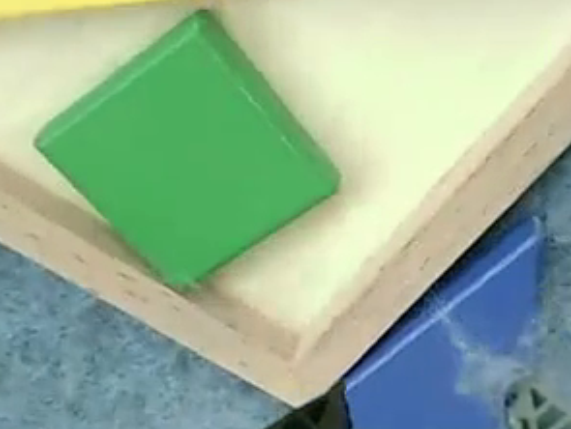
Query: What's the distance to the surface at (x=312, y=95) from the camera position, in centimetres? Use a full sentence.
Result: The camera is separated from the surface at (x=312, y=95) by 14.5 cm.
Query: What's the camera depth reading for the surface at (x=351, y=157), in centimetres? Use a full sentence.
Result: In camera coordinates, the surface at (x=351, y=157) has a depth of 15.0 cm.
Query: What is the distance between the surface at (x=196, y=99) and the surface at (x=461, y=213), measured point to point, in centimetres? Use a full sentence.
Result: The vector from the surface at (x=196, y=99) to the surface at (x=461, y=213) has a length of 4.7 cm.
Query: Estimate how far the surface at (x=59, y=174) lies from the surface at (x=225, y=111) in the physical scene. Answer in centimetres. Use a full sentence.
Result: As the crow flies, the surface at (x=225, y=111) to the surface at (x=59, y=174) is 3.4 cm.
